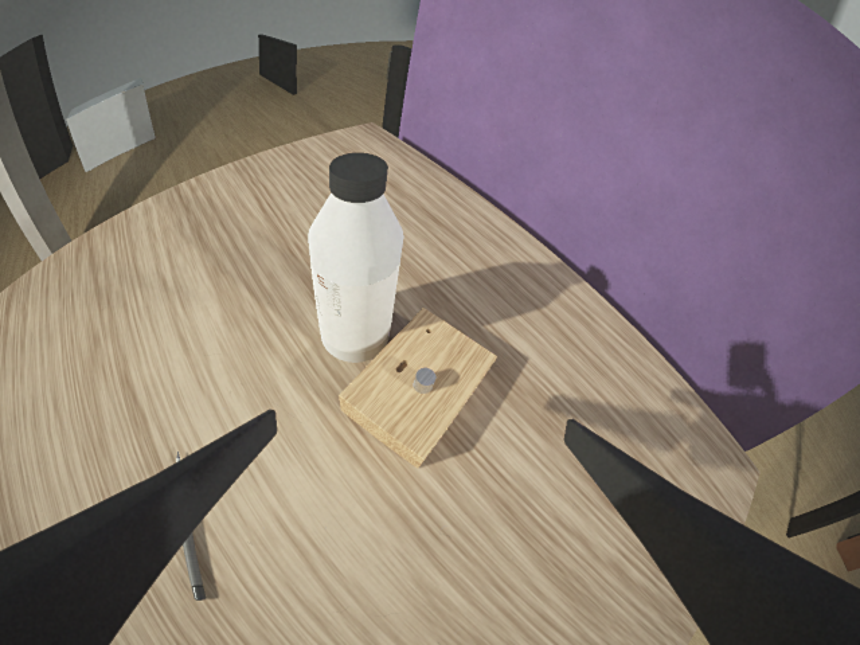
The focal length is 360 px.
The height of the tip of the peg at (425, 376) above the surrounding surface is 1.3 cm.
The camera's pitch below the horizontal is 53 deg.
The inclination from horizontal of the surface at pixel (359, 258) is 63 deg.
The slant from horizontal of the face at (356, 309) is 90 deg.
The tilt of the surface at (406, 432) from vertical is 90 deg.
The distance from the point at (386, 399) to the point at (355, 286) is 7.8 cm.
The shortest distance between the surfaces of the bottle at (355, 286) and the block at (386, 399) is 0.8 cm.
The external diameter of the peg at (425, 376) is 1.3 cm.
